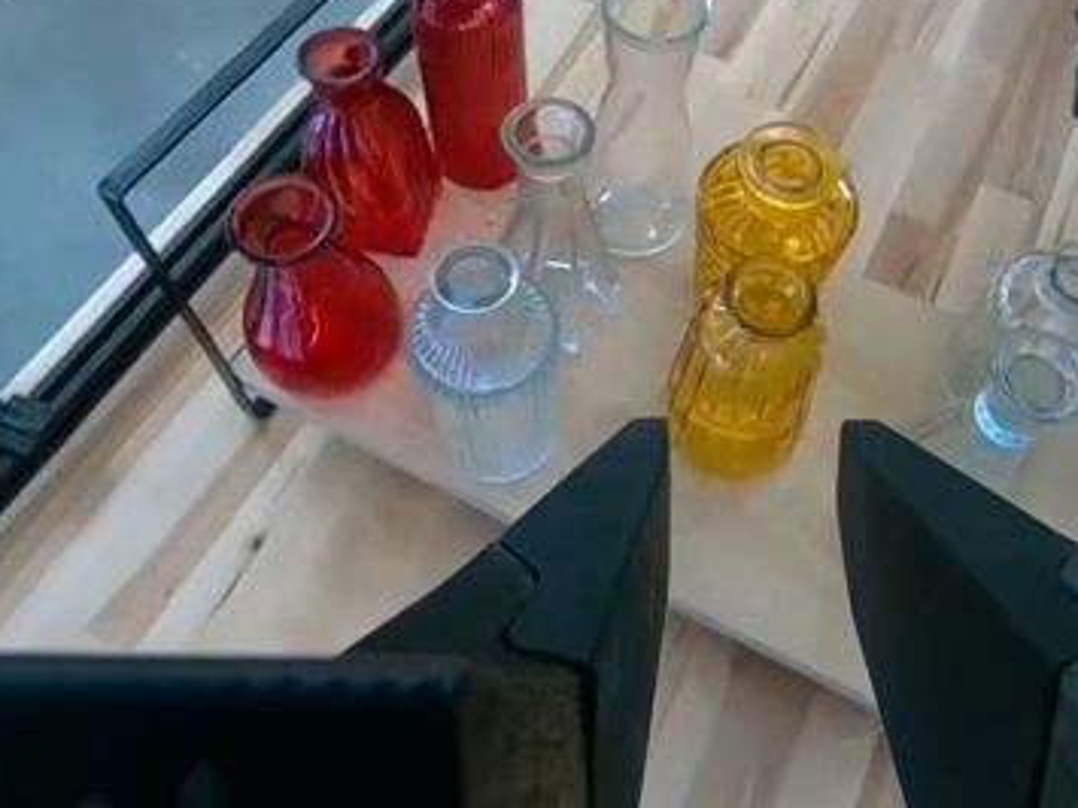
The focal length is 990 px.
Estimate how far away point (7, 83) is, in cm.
168.2
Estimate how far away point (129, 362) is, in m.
0.497
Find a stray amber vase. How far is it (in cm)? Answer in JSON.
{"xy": [754, 335], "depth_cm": 37.0}
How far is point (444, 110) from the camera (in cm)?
47.9
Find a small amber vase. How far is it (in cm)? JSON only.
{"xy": [775, 192], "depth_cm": 41.5}
